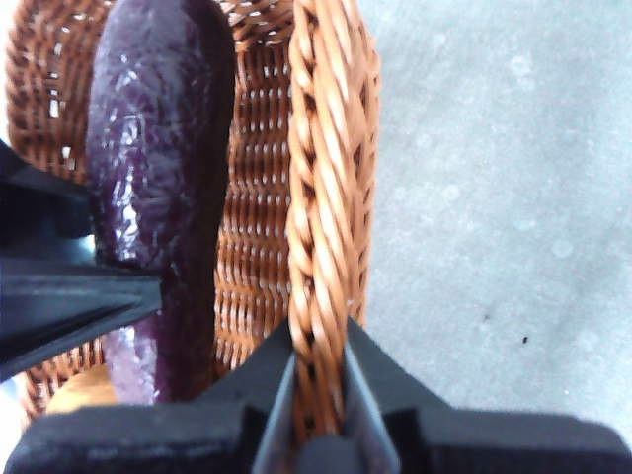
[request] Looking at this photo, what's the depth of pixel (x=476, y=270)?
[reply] 28.7cm
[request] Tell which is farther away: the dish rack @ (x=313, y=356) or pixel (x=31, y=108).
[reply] not in frame
